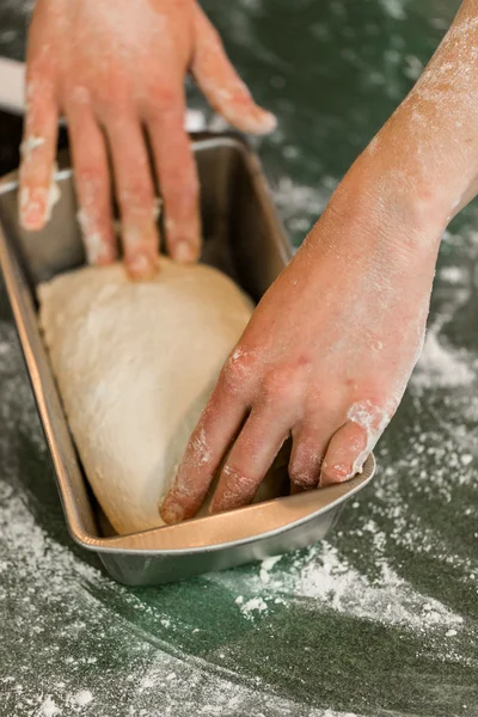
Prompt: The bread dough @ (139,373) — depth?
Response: 597 mm

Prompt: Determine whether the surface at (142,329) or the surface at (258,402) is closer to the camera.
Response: the surface at (258,402)

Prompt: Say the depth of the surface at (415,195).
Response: 505 mm

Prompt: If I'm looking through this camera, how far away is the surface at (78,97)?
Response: 658 mm

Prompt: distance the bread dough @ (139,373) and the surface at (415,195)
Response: 173 mm

